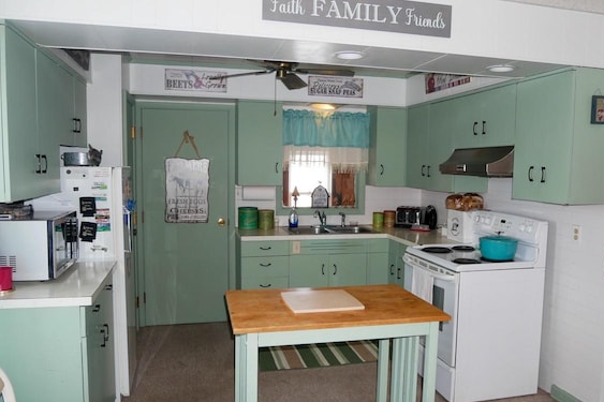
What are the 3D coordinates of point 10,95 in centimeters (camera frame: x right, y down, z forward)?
(-136, -49, 238)

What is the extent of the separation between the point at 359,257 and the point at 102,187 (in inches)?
99.7

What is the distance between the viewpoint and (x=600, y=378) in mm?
3168

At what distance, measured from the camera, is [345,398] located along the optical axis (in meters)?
3.55

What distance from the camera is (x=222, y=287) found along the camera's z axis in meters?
5.22

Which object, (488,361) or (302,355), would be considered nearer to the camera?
(488,361)

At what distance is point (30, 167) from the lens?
8.67ft

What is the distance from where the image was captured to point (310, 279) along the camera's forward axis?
4.80m

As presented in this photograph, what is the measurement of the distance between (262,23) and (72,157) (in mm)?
1709

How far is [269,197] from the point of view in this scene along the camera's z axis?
5285mm

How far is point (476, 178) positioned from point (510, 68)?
142 cm

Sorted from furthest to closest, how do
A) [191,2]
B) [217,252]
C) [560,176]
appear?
[217,252], [560,176], [191,2]

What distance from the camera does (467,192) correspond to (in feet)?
14.7

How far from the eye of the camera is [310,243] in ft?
15.7

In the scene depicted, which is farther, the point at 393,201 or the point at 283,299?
the point at 393,201

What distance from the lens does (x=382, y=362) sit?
3.02 metres

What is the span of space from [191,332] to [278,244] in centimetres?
125

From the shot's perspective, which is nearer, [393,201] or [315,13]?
[315,13]

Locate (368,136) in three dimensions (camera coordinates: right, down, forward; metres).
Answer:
(0.72, -0.70, 5.39)

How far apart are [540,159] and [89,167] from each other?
118 inches

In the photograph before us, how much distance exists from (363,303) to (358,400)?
126 cm

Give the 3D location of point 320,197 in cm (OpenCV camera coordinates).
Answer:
(20, -3, 542)

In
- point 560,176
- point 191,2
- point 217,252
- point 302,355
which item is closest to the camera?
point 191,2
